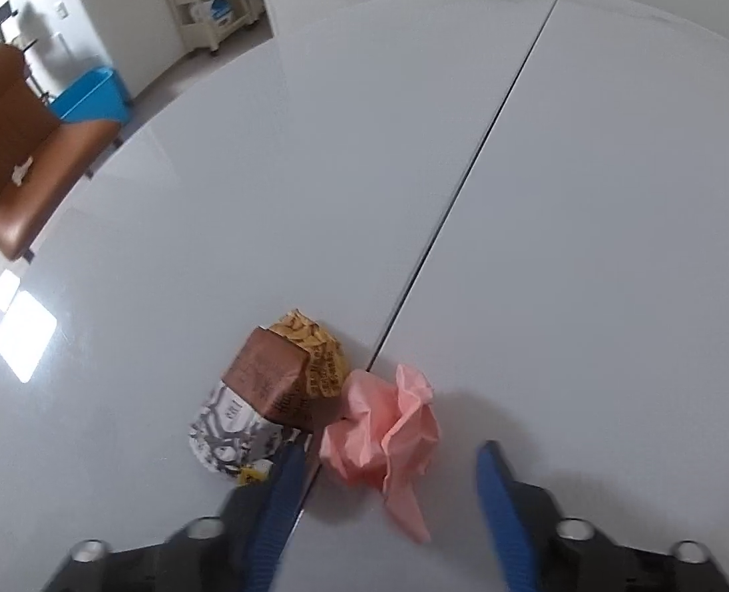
Straight-line distance, the spot at pixel <705, 345> to the spot at pixel <590, 443>? I need it in centimeters. Format: JSON -> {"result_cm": 8.3}
Need the closer of the spot at pixel <705, 345> and the spot at pixel <243, 567> to the camera. Format: JSON -> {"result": "spot at pixel <243, 567>"}
Is it the case that the spot at pixel <710, 483> lies farther from the camera than the spot at pixel <294, 222>? Format: JSON -> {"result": false}
What distance is the spot at pixel <660, 280> from the camera at? I need it in centimeters. Format: JSON -> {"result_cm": 16.0}
From where this photo was taken, how far away is the spot at pixel <260, 248>? I need it in centimeters. Format: JSON -> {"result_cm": 19.0}
Find the distance between the spot at pixel <294, 222> and the spot at pixel <710, 483>. I need it in centimeters. Format: JSON -> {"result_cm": 22.7}
